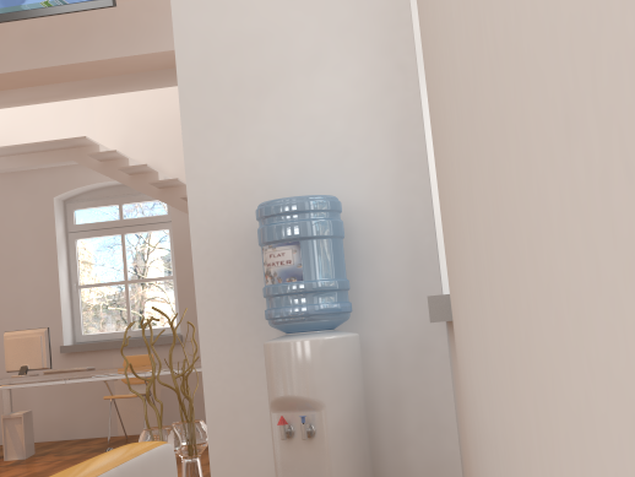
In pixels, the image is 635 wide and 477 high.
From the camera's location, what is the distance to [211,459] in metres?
4.96

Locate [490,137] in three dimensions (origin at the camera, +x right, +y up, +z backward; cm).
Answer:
(15, 9, -95)

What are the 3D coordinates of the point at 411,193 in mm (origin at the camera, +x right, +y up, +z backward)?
(422, 206, -4962)

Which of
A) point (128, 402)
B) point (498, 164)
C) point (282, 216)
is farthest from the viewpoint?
point (128, 402)

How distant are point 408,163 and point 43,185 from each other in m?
7.63

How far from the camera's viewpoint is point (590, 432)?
531 millimetres

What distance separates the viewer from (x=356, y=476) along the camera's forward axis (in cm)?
450

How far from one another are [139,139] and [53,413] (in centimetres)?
310

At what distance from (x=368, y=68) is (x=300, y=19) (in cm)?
40

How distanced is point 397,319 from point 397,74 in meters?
1.12

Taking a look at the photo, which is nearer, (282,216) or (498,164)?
(498,164)

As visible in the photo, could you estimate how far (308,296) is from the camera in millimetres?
4541

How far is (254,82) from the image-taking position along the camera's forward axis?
200 inches

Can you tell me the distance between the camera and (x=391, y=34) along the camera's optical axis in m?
5.02

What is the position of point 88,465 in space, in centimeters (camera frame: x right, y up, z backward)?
(-53, -53, -251)

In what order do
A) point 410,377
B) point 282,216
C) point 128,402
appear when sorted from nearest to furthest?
point 282,216 → point 410,377 → point 128,402

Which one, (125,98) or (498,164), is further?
(125,98)

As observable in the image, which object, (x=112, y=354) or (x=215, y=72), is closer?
(x=215, y=72)

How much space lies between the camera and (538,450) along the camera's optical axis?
0.83 meters

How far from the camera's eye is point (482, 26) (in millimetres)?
904

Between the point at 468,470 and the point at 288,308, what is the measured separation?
1367 millimetres

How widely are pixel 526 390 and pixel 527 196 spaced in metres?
0.23

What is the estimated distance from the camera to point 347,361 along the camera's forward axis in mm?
4544
